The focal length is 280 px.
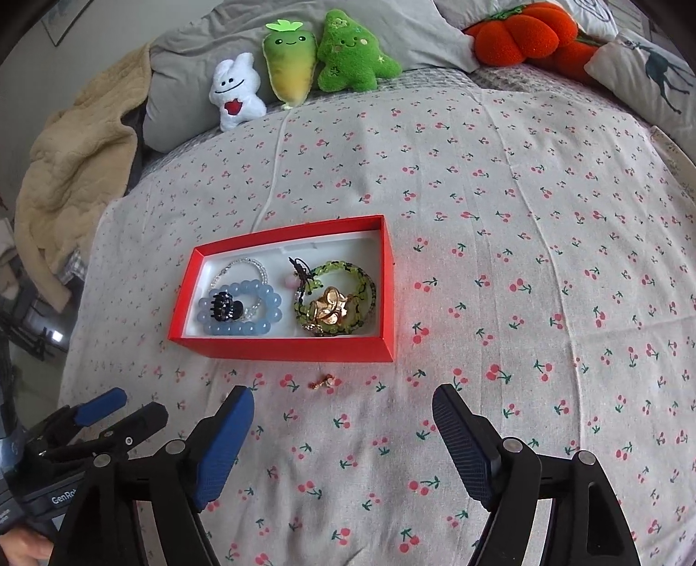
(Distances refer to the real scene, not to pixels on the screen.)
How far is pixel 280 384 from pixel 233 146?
0.379 m

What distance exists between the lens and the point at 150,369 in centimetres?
24.5

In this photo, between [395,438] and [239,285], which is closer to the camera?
[395,438]

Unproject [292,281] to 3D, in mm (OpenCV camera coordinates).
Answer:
(-41, -1, 207)

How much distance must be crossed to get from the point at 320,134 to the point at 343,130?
0.035m

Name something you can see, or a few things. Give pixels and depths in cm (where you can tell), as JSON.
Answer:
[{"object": "blue bead bracelet", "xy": [269, 297]}, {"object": "beige blanket", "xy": [76, 174]}, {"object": "green bead bracelet", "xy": [343, 271]}, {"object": "red box", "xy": [292, 348], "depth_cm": 18.4}]

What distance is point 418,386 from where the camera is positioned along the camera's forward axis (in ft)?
0.596

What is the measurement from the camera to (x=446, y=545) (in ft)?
0.363

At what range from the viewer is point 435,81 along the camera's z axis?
0.442 m

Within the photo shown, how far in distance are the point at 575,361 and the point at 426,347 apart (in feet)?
0.387

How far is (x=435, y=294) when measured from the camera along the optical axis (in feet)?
0.712

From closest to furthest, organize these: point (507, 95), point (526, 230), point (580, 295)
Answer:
point (580, 295) < point (526, 230) < point (507, 95)

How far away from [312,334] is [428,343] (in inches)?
3.30

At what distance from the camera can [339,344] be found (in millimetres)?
172

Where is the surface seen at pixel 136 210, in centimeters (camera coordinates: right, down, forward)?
(-43.1, -16.2, 45.2)

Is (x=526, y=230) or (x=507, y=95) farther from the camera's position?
(x=507, y=95)

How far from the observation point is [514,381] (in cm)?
16.1

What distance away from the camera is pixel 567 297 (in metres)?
0.179
